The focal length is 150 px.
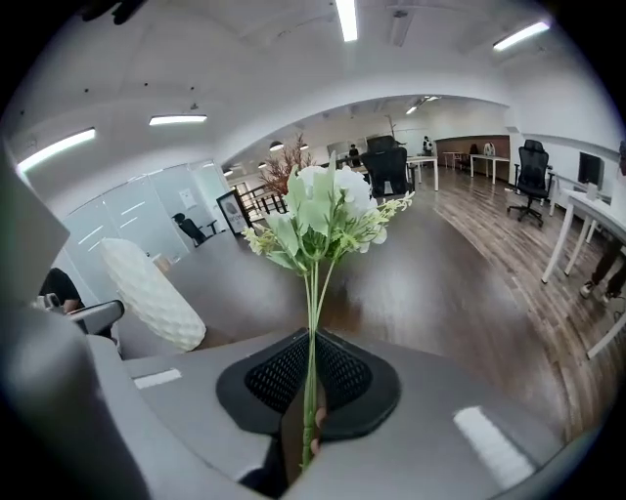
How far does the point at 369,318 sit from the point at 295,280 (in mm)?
140

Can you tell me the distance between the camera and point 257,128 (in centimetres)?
278.4

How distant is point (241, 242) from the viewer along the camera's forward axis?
563 mm

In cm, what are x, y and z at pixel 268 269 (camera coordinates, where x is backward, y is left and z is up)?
(-31.9, 10.0, -3.4)

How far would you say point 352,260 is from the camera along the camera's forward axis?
0.875 feet

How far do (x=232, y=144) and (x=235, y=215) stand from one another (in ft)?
13.638

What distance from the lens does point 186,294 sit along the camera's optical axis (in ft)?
1.095

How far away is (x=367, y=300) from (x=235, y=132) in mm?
4706

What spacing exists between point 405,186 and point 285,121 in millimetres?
2962

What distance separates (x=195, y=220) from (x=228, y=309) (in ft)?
13.000

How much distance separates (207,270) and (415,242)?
0.583 m

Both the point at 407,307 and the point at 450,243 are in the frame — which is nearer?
the point at 407,307

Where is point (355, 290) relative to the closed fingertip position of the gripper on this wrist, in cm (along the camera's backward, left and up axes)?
(-9.9, -6.7, 0.0)

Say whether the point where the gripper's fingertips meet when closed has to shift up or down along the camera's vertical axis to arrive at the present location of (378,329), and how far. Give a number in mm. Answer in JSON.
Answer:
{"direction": "down", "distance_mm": 31}

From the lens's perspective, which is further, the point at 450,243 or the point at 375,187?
the point at 375,187

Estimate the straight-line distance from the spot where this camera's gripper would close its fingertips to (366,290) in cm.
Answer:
12.3

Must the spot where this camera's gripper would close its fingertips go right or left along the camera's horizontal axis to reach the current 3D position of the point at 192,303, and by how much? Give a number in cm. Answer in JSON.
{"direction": "left", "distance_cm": 28.4}

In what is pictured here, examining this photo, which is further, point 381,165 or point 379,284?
point 381,165

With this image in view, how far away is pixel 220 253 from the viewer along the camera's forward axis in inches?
21.20

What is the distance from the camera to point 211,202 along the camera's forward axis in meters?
3.399

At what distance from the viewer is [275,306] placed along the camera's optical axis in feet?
0.711

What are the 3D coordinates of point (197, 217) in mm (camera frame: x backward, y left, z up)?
(-3022, 2844, 893)

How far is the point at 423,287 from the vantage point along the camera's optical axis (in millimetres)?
169

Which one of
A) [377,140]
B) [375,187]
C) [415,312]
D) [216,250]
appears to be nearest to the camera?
[415,312]

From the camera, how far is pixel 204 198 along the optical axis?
3.197 m

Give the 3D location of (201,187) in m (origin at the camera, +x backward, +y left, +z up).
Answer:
(-3.067, 2.873, 1.684)

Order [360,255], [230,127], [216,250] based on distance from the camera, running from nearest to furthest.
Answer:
[360,255] < [216,250] < [230,127]
